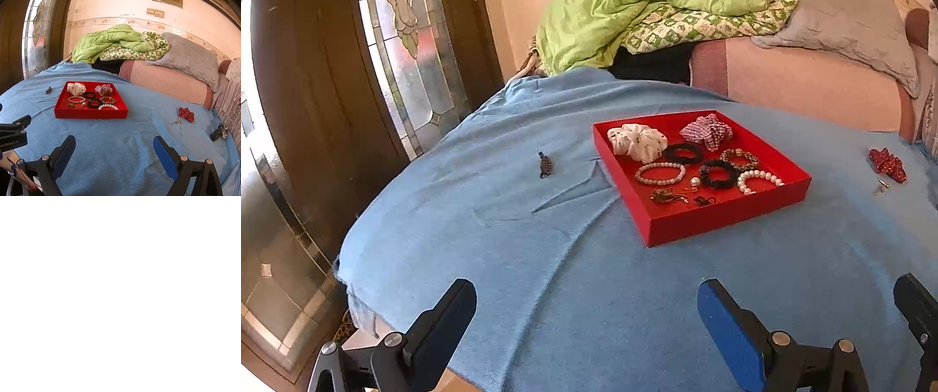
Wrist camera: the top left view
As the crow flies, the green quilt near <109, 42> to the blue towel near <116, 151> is 82.3 centimeters.
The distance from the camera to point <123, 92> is 53.9 centimeters.
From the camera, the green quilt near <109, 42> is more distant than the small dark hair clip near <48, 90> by 39.3 centimeters.
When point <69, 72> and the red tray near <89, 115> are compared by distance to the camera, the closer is the red tray near <89, 115>.
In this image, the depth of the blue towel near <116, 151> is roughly 21.7 centimeters.
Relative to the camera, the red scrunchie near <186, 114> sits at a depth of 39.7 centimeters.
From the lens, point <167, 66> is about 66.8 centimeters away.
